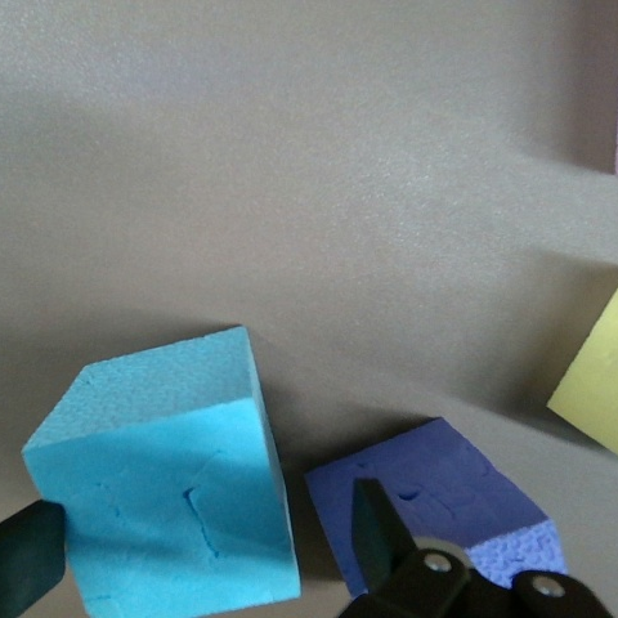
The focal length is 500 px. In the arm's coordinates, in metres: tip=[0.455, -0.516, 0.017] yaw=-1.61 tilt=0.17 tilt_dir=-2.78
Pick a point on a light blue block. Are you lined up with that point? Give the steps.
Light blue block: pixel (170, 495)
Spot straight below the gripper: (207, 503)
Offset right in the image ≈ -0.008 m
Offset up in the image ≈ 0.027 m
Image right, in the arm's axes = (cos(yaw), sin(yaw)) = (cos(-1.61), sin(-1.61)) = (-0.039, -0.999)
Image up, in the arm's axes = (-sin(yaw), cos(yaw)) = (0.999, -0.039)
Move = offset right × image right + offset up × image up = -0.008 × (-0.039, -0.999) + 0.027 × (0.999, -0.039) = (0.027, 0.007) m
Goal = tip + move = (0.455, -0.516) + (0.027, 0.007) = (0.482, -0.509) m
Distance to move = √(0.027² + 0.007²) = 0.028 m
Lined up (within 0.02 m)? 0.028 ≥ 0.02, so no
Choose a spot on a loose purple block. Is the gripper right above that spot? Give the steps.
Loose purple block: pixel (440, 504)
Spot straight below the gripper: (207, 503)
Offset right in the image ≈ 0.071 m
Offset up in the image ≈ 0.008 m
Image right, in the arm's axes = (cos(yaw), sin(yaw)) = (cos(-1.61), sin(-1.61)) = (-0.039, -0.999)
Image up, in the arm's axes = (-sin(yaw), cos(yaw)) = (0.999, -0.039)
Move = offset right × image right + offset up × image up = 0.071 × (-0.039, -0.999) + 0.008 × (0.999, -0.039) = (0.005, -0.071) m
Goal = tip + move = (0.455, -0.516) + (0.005, -0.071) = (0.460, -0.587) m
Distance to move = √(0.005² + (-0.071)²) = 0.071 m
Lined up (within 0.02 m)? 0.071 ≥ 0.02, so no
